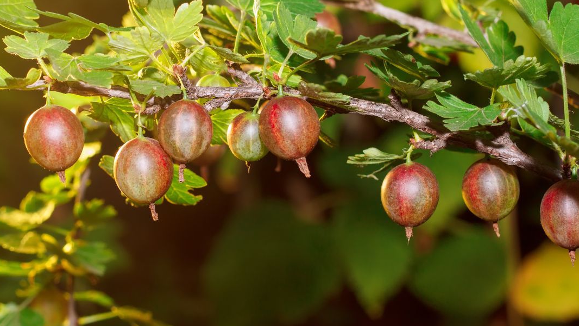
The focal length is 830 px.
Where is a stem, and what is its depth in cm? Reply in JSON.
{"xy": [565, 102], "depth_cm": 25.8}
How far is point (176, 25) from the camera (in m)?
0.260
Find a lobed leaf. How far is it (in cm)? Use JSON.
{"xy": [463, 112], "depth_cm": 26.5}
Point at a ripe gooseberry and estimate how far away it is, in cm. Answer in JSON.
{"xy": [143, 171], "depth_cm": 25.5}
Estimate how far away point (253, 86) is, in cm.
27.2
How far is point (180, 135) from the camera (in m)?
0.250
